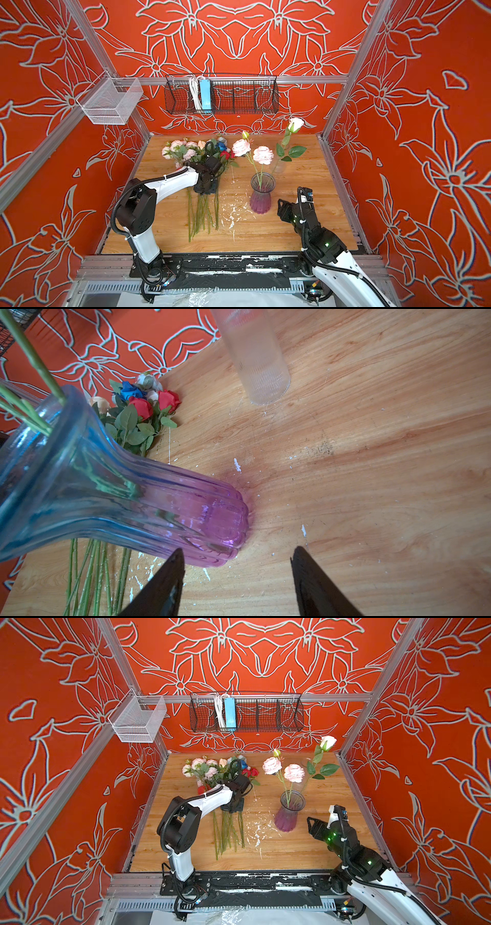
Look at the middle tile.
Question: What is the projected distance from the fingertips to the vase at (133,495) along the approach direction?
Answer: around 34 mm

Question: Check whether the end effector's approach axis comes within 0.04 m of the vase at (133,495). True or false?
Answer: false

